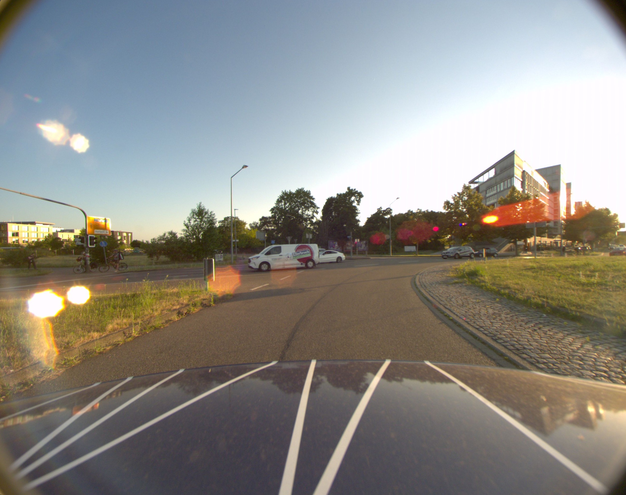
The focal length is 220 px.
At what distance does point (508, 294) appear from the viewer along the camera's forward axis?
6.27 m

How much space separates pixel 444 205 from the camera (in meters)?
45.2

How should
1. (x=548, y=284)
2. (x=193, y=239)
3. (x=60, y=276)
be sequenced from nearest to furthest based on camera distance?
(x=548, y=284) → (x=60, y=276) → (x=193, y=239)

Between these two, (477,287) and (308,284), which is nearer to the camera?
(477,287)

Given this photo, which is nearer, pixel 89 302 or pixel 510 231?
pixel 89 302

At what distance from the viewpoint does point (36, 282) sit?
13492 mm

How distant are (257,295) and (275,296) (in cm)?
73

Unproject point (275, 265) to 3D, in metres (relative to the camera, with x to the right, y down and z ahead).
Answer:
(-2.79, 1.14, 15.78)

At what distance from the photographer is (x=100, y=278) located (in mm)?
14996

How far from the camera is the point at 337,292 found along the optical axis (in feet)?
26.3

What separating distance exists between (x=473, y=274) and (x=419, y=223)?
33960 mm

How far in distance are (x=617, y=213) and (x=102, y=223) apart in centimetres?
9832

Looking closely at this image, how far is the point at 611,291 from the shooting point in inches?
239

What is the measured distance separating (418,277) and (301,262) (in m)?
8.35

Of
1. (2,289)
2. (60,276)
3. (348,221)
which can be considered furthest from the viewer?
(348,221)

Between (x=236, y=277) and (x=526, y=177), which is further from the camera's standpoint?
(x=526, y=177)

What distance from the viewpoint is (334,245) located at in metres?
51.9

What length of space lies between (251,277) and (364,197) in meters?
42.2

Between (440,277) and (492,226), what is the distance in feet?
118

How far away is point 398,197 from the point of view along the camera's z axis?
38.1 metres

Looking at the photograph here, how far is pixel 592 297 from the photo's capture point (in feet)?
18.1

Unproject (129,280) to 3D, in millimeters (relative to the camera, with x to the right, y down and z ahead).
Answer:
(-11474, 1875, 13669)

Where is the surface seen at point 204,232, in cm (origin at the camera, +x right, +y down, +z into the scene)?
(-1447, -235, 2907)
